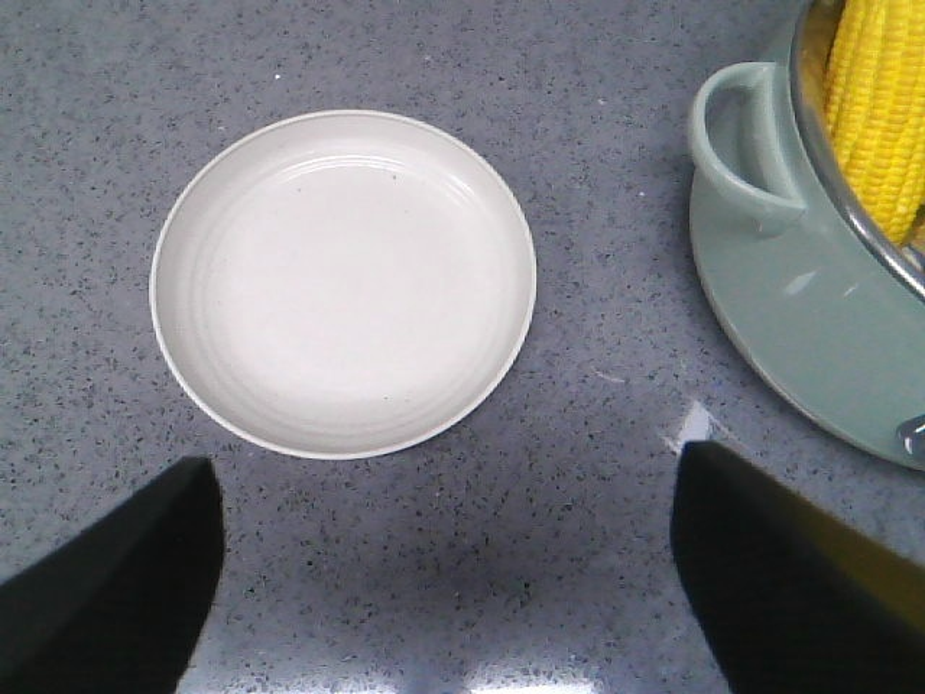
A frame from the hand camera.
With the camera held level facing north, which way from centre lies the corn cob, east or west?
East
A hand reaching in from which edge of the photo is less likely to knock the corn cob, right or left?
Left
